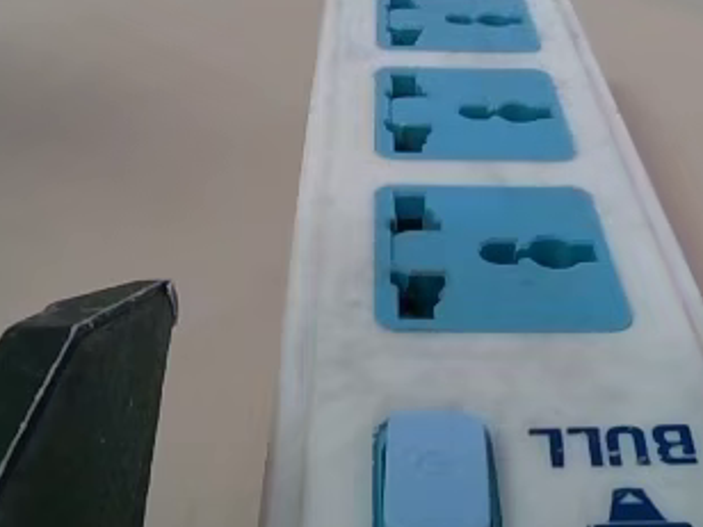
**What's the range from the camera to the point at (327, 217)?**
About 13.5 cm.

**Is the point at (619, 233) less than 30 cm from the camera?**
Yes

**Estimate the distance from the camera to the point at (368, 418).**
Roughly 10.1 cm.

